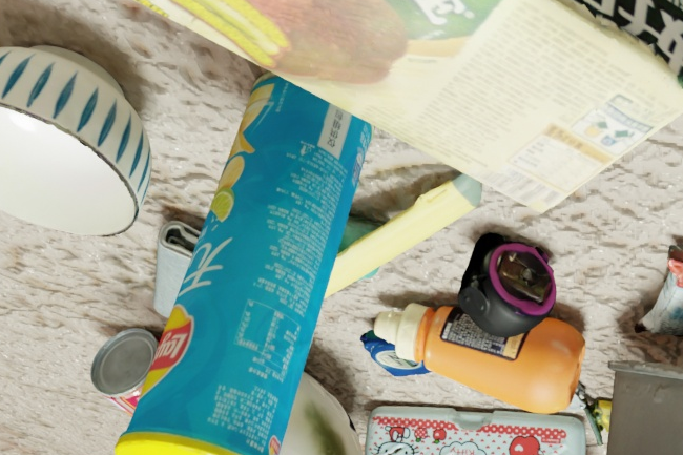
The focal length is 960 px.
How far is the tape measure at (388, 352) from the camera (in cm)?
73.4
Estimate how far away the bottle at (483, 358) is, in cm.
67.7
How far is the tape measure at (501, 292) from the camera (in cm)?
59.2
